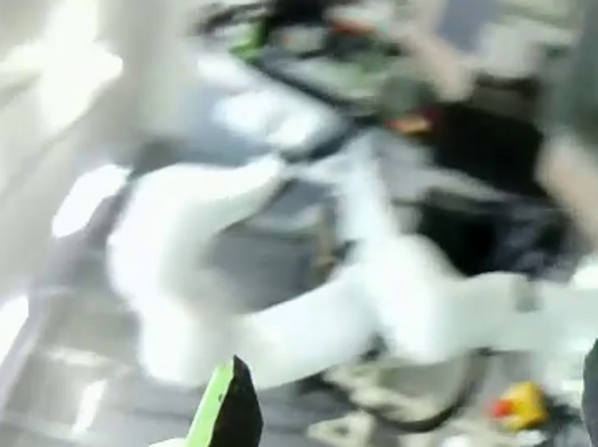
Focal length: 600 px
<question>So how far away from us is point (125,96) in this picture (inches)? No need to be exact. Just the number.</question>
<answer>215</answer>
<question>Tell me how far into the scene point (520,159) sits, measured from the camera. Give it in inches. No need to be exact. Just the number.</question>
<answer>75</answer>
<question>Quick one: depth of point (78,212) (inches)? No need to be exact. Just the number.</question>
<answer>182</answer>
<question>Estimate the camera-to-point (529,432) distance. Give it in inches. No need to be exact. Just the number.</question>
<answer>41</answer>
